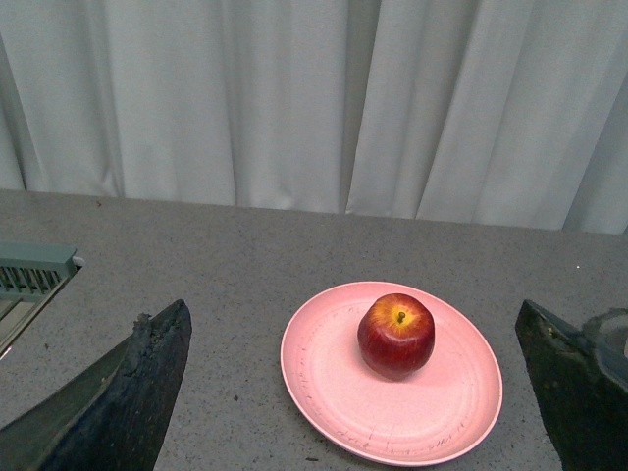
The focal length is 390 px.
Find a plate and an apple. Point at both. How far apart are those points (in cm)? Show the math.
Plate: pixel (334, 392), depth ≈ 39.5 cm
Apple: pixel (394, 336), depth ≈ 37.8 cm
Offset across the image ≈ 8.5 cm
Depth offset = 39.5 - 37.8 = 1.7 cm
Distance = √(offset across the image² + depth offset²) = √(8.5² + 1.7²) = 8.7 cm
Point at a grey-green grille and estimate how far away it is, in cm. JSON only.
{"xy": [29, 271], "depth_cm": 57.9}
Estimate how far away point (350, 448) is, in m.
0.330
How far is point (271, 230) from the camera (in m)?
0.659
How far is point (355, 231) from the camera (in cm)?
67.1
